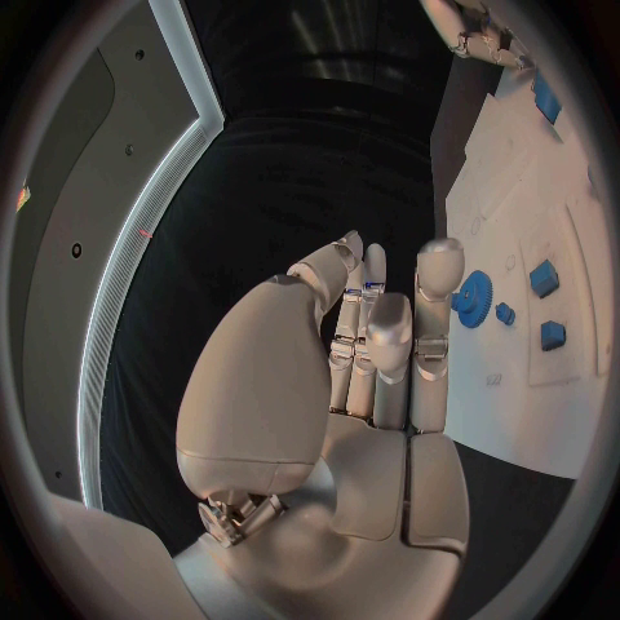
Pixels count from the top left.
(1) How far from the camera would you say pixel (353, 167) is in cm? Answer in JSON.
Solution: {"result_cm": 78.1}
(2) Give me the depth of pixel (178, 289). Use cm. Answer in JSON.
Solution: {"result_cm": 78.1}
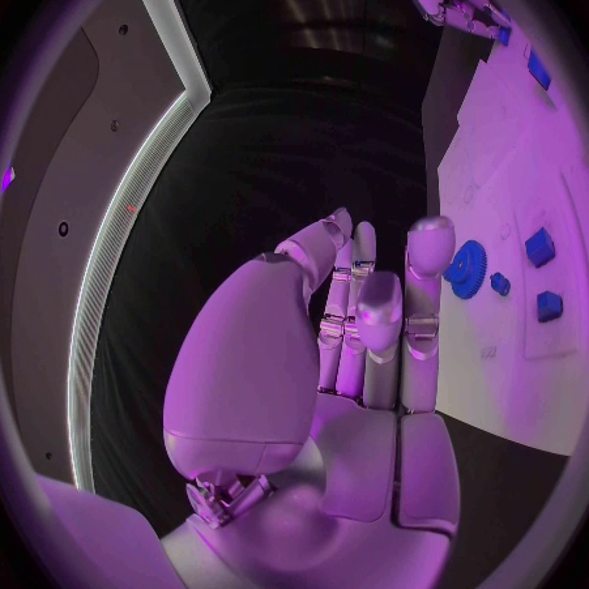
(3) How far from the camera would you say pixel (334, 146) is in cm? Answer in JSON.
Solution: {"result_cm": 73.2}
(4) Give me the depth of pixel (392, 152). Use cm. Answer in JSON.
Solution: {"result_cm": 66.0}
